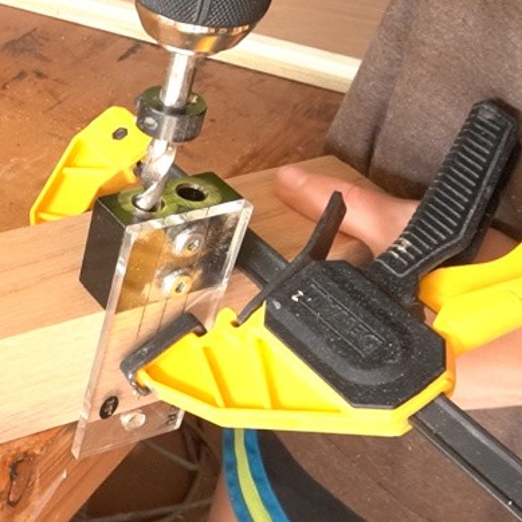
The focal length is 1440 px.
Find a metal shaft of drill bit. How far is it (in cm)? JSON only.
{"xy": [160, 145], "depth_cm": 42.1}
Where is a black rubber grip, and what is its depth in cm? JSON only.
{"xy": [452, 197], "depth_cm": 47.5}
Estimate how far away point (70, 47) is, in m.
0.64
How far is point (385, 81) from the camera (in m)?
0.55
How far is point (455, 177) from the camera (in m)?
0.48
